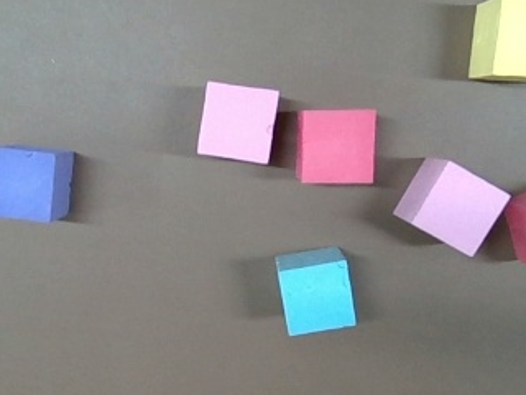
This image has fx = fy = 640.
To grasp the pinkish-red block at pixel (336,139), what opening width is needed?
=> 6.4 cm
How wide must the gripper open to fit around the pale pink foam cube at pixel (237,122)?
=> 5.7 cm
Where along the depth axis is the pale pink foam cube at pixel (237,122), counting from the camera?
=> 52.4 cm
